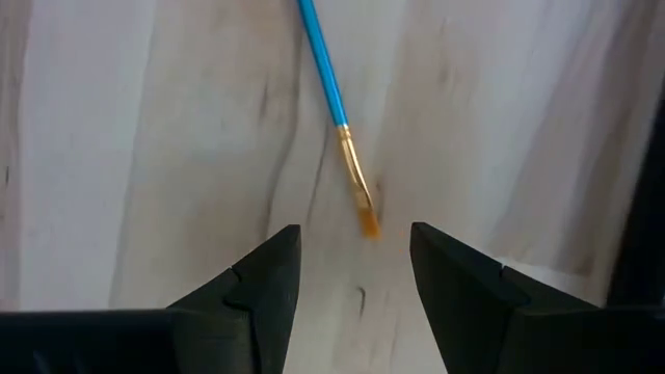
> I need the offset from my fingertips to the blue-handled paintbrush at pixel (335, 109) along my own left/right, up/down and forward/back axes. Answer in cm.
The fingertips need to go 0.9 cm to the left, 3.8 cm up and 3.0 cm forward.
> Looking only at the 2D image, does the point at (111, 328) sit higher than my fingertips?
No.
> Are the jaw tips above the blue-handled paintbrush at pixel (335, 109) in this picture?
No.
